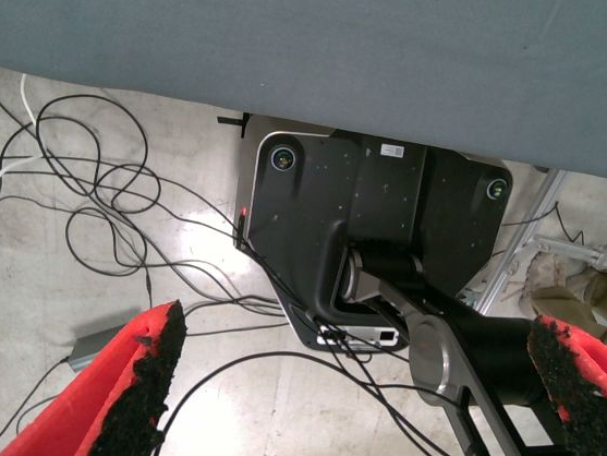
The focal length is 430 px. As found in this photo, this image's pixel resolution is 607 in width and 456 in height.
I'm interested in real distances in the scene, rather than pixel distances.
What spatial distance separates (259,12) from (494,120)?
16.3cm

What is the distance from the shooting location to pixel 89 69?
223 millimetres

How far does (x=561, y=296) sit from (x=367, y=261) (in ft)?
3.275

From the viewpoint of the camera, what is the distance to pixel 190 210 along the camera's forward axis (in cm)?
129.0

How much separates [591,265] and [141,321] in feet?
6.104

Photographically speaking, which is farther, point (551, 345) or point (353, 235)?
point (353, 235)

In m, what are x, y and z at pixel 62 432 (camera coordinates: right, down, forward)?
(-0.037, 0.031, 0.066)

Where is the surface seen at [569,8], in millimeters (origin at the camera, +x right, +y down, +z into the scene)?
(163, -134, 251)

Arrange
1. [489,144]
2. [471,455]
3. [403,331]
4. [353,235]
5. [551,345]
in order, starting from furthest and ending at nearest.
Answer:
1. [353,235]
2. [403,331]
3. [471,455]
4. [489,144]
5. [551,345]

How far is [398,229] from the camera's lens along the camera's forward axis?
3.531 feet

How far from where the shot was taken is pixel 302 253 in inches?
39.84

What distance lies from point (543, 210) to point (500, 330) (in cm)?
95.3

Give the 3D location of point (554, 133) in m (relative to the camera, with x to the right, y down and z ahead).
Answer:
(0.174, -0.066, 0.287)

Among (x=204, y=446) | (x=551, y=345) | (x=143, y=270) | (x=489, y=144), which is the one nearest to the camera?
(x=551, y=345)

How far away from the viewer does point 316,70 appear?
9.55 inches

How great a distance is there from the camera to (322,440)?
191.3 cm

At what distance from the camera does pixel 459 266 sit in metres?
1.144

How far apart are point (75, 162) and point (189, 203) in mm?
316

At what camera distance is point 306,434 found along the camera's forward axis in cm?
188.0

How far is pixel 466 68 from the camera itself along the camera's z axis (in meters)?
0.257

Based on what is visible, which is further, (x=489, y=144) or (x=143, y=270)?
(x=143, y=270)

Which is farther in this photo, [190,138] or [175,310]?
[190,138]

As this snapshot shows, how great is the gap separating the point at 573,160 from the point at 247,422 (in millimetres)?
1768
